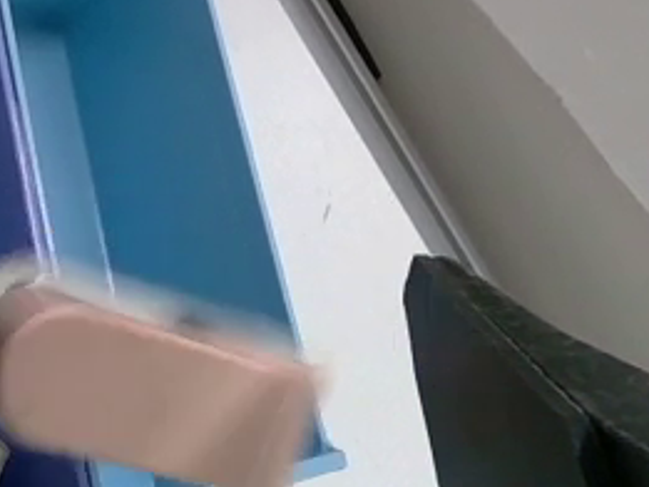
Between pixel (x=590, y=249) and pixel (x=612, y=408), the more distant from the lens is pixel (x=590, y=249).
Ranking pixel (x=493, y=364) and pixel (x=339, y=38) by depth, the farther comes out as pixel (x=339, y=38).
Of pixel (x=528, y=354) and pixel (x=376, y=28), the one in front from the camera's view is pixel (x=528, y=354).
The range from the camera to pixel (x=515, y=73) is four hundred sixty-five millimetres.
A string stretched from pixel (x=528, y=354) to pixel (x=590, y=249) would measure four hundred three millimetres.
